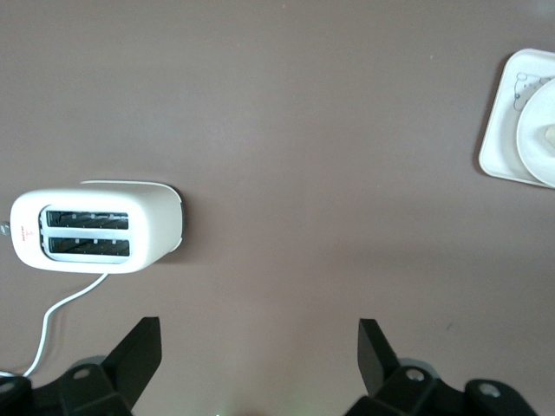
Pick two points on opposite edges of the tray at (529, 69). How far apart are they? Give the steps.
Physical size ≈ 22.4 cm
Opposite edges: (514, 180), (519, 51)
Size in pixels = √((519 − 514)² + (180 − 51)²) = 129 px
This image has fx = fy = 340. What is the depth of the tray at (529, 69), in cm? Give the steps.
Depth = focal length × physical size / size in pixels = 340 × 22.4 / 129 = 59.0 cm
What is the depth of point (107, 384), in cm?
10.0
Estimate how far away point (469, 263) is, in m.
0.644
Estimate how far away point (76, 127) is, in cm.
64.4
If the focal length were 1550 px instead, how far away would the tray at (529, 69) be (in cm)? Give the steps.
Depth = focal length × physical size / size in pixels = 1550 × 22.4 / 129 = 269.1 cm
